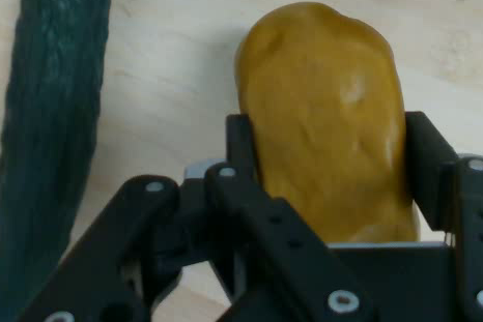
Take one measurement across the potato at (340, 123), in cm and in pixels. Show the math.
Real span: about 4.4 cm
Edges: (254, 133), (405, 116)
Span in the image = sqrt((405 - 254)^2 + (133 - 116)^2) = 152 px
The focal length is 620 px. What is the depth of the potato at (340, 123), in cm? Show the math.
Distance = focal length * real span / span in the image = 620 * 4.4 / 152 = 17.9 cm
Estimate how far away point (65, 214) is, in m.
0.23
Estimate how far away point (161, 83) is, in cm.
27.0
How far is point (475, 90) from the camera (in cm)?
26.6
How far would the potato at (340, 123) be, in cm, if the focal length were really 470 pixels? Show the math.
Distance = focal length * real span / span in the image = 470 * 4.4 / 152 = 13.6 cm
